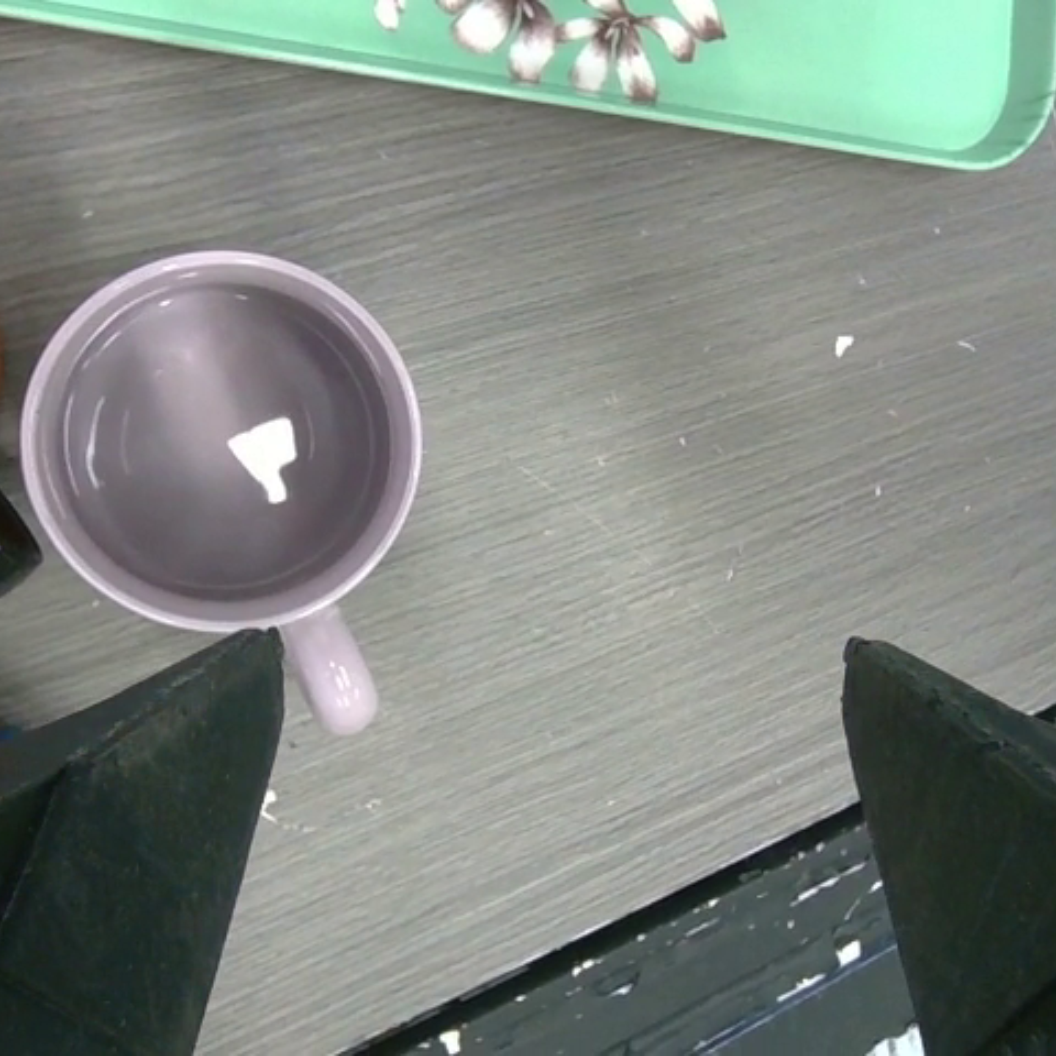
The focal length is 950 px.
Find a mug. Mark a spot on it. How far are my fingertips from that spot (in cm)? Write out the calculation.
Where the fingertips would meet: at (560, 648), depth ≈ 14.9 cm
Mug: at (223, 412), depth ≈ 29.8 cm
Forward = object depth − fingertip depth = 29.8 − 14.9 = 14.9 cm
Right of the fingertips ≈ -10.8 cm
Down from the fingertips ≈ -5.6 cm
Straight-line distance = √(forward² + right² + down²) = √(14.9² + (-10.8)² + (-5.6)²) = 19.2 cm
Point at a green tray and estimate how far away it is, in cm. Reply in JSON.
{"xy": [889, 78], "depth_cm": 37.9}
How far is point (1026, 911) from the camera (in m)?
0.089
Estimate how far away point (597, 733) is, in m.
0.361
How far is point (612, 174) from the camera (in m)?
0.342
